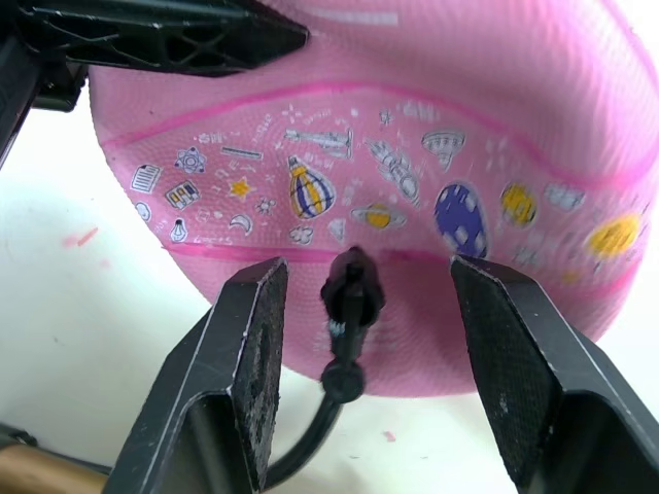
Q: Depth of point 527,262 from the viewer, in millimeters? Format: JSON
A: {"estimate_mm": 90}
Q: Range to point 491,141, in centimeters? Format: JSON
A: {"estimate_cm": 8.6}
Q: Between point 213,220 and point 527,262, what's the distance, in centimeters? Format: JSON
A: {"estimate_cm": 10.6}
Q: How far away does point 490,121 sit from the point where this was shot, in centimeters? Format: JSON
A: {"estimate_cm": 8.3}
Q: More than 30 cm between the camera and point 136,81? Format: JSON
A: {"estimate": false}
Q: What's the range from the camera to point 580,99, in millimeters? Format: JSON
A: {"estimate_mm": 68}
